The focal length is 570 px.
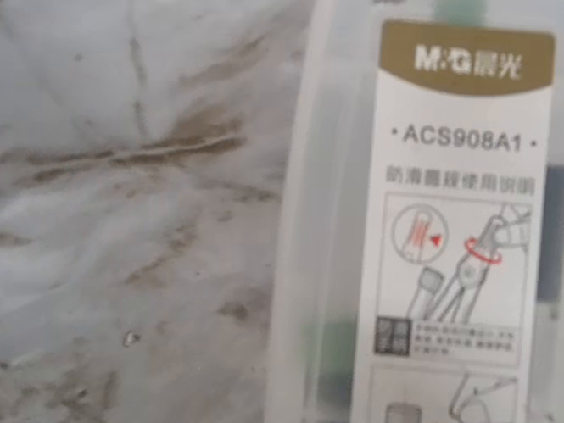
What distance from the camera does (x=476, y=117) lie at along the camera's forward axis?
0.069 metres

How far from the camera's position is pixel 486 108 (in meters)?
0.069

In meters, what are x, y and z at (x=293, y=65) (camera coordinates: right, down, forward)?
(0.004, -0.036, 0.158)

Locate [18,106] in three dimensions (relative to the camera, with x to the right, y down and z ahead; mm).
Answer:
(-63, -24, 163)

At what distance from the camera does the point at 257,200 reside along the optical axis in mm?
154

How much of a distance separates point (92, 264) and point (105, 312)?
0.038 feet

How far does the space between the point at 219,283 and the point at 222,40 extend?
2.37 inches

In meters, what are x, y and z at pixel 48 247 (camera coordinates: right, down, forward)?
(-0.055, 0.009, 0.158)

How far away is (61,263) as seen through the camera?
0.516ft

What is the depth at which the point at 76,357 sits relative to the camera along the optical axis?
0.154m

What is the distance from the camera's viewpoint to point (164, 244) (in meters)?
0.155

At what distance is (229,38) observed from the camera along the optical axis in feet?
0.527

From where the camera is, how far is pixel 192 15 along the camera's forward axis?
0.532ft

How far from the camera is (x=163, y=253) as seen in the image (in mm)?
155

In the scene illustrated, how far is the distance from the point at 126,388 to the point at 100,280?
0.026 metres
